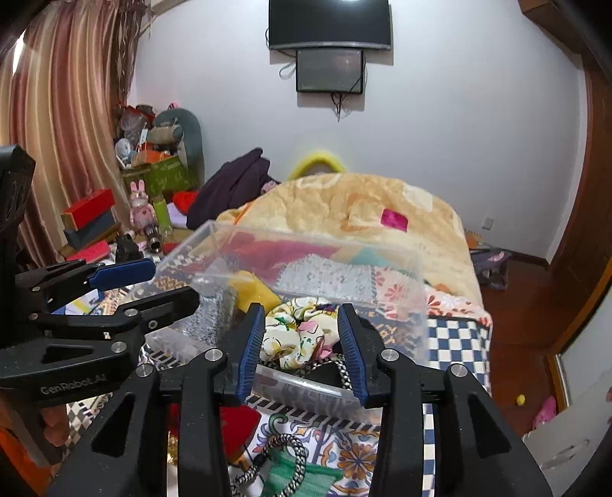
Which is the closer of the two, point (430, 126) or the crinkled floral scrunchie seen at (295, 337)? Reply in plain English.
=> Point (430, 126) and the crinkled floral scrunchie seen at (295, 337) differ in depth, and the closer of them is the crinkled floral scrunchie seen at (295, 337).
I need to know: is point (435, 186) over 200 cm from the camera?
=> no
